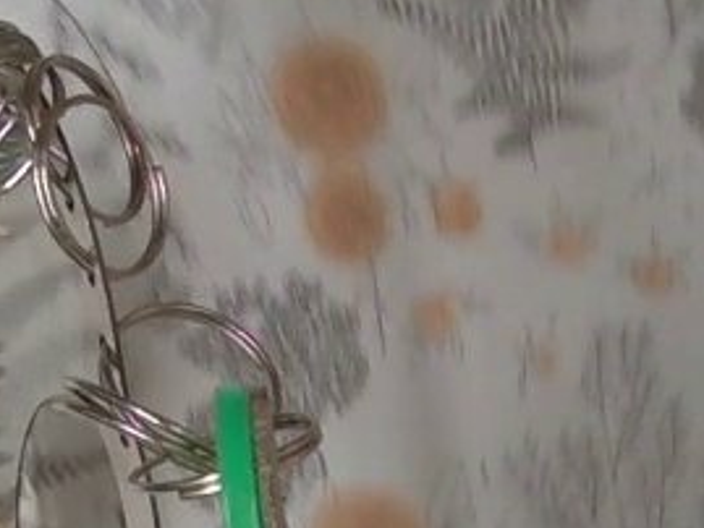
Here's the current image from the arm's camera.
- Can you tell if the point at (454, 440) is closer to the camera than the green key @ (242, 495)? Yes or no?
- No.
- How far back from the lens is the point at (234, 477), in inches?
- 3.1 inches.
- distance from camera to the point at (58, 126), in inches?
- 12.0 inches.
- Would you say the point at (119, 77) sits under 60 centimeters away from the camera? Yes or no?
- Yes.
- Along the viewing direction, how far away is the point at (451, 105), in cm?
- 35.3 centimeters.
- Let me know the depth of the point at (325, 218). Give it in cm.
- 33.0 centimeters.
